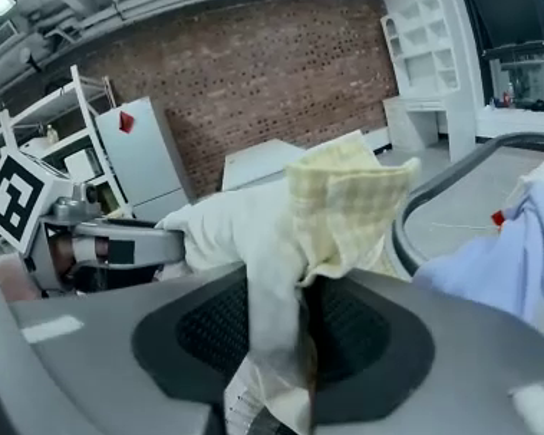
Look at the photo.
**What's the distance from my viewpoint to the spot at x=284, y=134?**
Depth: 239.9cm.

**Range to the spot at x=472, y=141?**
About 182.8cm.

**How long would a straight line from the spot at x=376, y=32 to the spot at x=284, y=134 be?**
They're about 201.9cm apart.

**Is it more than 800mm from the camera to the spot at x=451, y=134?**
Yes

